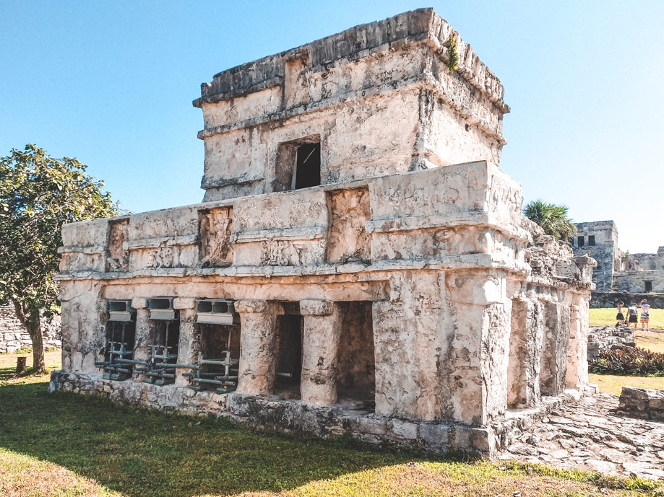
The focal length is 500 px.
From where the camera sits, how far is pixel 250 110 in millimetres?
9186

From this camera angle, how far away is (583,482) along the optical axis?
4.42m

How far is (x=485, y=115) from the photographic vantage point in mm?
8862

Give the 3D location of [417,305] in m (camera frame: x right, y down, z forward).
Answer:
(0.93, 0.62, 5.42)

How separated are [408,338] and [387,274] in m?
0.75

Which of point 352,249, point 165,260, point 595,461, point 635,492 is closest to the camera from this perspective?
point 635,492

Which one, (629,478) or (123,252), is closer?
(629,478)

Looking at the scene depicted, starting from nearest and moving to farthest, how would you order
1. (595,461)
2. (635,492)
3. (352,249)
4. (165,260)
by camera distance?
(635,492)
(595,461)
(352,249)
(165,260)

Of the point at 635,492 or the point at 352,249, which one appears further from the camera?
the point at 352,249

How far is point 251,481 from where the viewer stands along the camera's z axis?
15.1ft

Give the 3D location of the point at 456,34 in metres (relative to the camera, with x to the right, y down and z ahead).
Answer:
(1.97, -3.40, 7.91)

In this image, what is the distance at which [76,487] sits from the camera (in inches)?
176

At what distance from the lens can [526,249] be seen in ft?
22.5

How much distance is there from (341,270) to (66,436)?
394 cm

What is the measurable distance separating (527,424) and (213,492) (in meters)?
3.58

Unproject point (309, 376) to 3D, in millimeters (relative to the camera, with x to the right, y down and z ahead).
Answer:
(-274, 1574, 6114)

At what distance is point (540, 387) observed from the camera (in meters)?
7.39

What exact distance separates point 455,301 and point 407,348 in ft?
2.44

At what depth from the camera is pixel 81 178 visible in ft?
40.7

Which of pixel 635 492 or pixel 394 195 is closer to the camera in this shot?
pixel 635 492

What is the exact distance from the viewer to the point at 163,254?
7.82 meters

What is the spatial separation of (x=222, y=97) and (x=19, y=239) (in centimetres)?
571

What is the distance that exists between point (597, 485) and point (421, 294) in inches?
91.9
